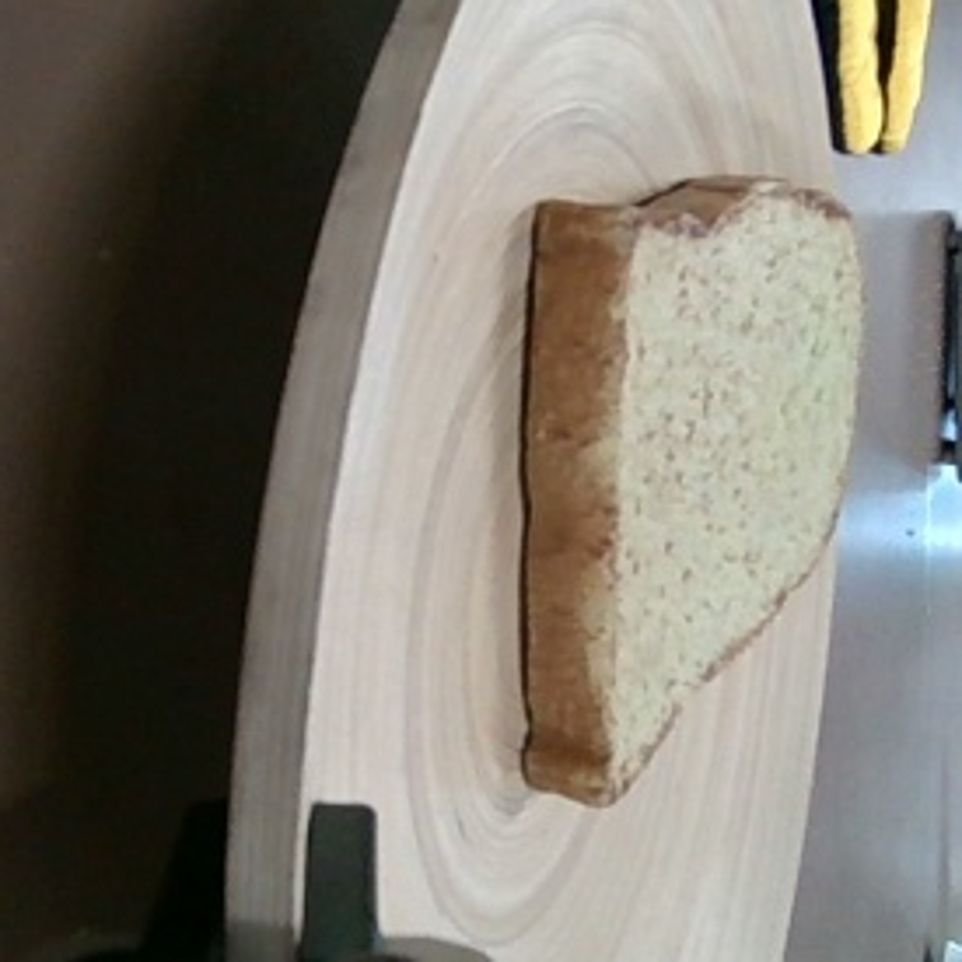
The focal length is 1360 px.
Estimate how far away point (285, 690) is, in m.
0.135
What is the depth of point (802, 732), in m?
0.384
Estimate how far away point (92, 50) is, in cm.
17.9
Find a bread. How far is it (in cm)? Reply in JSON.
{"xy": [694, 316], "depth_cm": 26.6}
